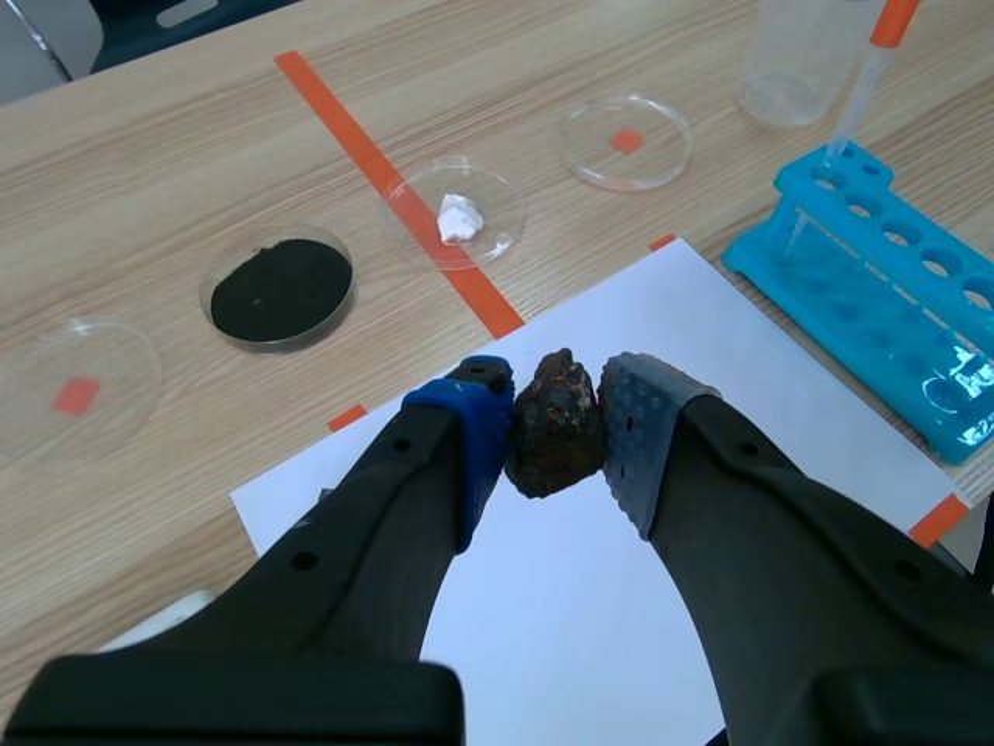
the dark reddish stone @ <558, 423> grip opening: 2.0 centimeters.
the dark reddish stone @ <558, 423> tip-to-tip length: 3.2 centimeters.
